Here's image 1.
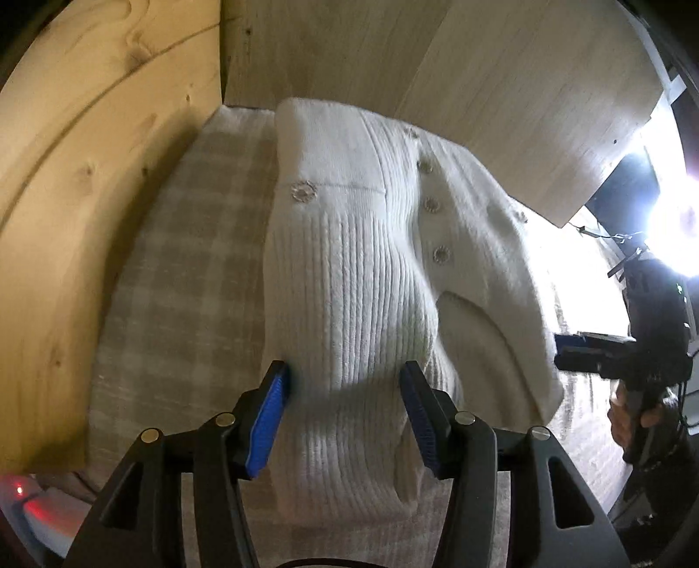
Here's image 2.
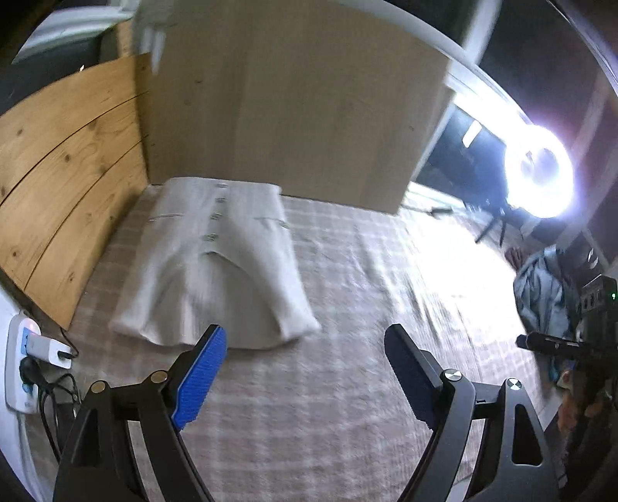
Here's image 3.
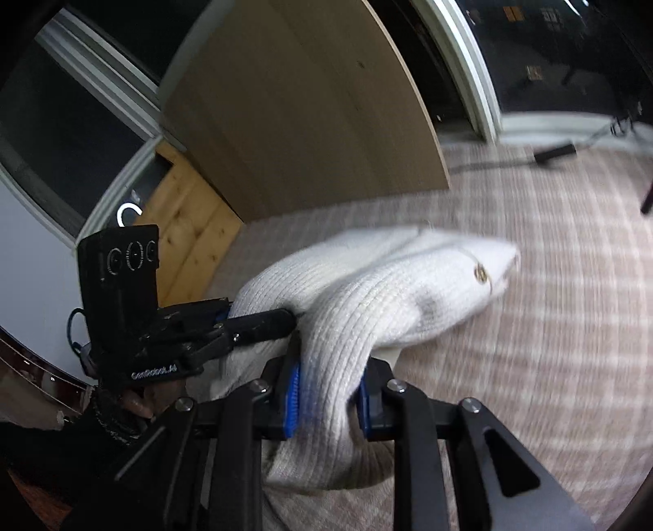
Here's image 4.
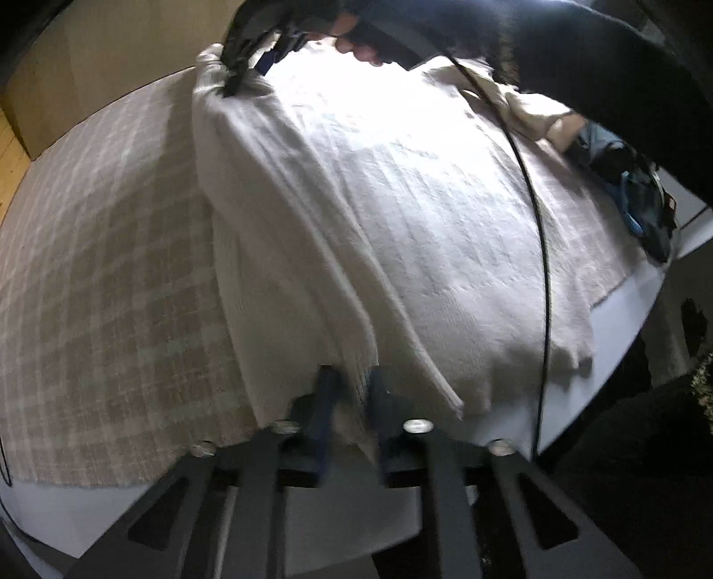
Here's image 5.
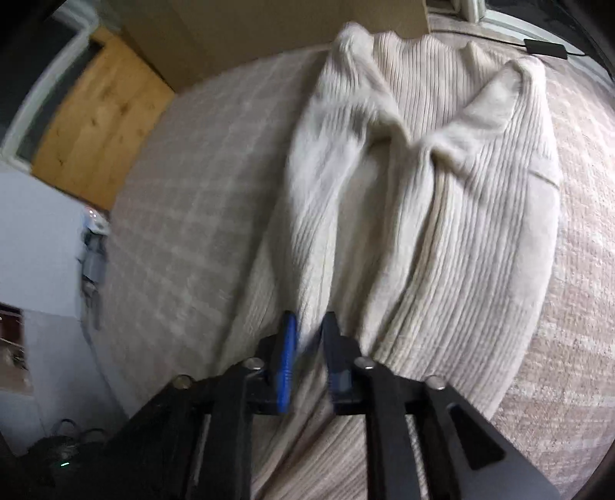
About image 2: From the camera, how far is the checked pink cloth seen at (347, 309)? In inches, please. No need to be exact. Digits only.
11
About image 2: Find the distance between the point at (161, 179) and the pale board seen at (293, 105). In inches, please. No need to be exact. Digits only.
10
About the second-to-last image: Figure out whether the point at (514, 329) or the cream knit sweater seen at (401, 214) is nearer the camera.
point at (514, 329)
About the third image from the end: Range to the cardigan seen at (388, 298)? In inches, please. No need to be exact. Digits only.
4
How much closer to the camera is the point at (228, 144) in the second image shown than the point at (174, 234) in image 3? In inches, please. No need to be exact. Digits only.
9
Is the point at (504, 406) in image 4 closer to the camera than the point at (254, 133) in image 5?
Yep.
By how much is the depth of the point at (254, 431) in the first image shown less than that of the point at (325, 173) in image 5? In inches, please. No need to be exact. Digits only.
3
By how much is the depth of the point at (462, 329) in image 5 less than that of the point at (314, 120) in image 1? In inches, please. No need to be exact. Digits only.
2
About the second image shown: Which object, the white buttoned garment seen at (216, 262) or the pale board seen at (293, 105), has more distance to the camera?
pale board
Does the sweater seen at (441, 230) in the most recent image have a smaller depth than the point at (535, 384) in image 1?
Yep.
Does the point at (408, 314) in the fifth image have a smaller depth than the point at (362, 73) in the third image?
Yep.
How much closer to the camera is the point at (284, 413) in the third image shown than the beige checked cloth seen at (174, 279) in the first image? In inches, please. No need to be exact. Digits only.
3
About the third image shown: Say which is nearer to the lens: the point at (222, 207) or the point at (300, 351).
point at (300, 351)
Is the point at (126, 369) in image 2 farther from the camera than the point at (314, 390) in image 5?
Yep.
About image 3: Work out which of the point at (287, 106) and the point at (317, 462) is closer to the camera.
point at (317, 462)
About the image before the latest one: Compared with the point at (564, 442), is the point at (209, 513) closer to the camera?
Yep.
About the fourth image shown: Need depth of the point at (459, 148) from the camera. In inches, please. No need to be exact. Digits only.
8
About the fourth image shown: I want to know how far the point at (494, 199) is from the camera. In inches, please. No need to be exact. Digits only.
7
